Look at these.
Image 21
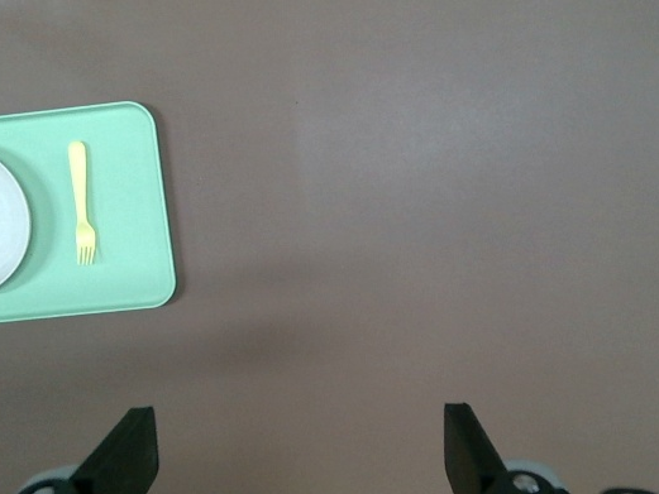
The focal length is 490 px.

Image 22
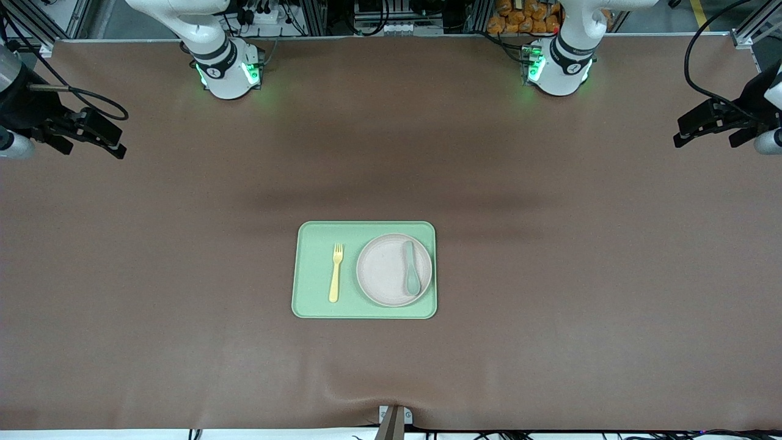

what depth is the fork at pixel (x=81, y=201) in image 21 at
That's 631 mm.
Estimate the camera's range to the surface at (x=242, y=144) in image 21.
Estimated at 619 mm.
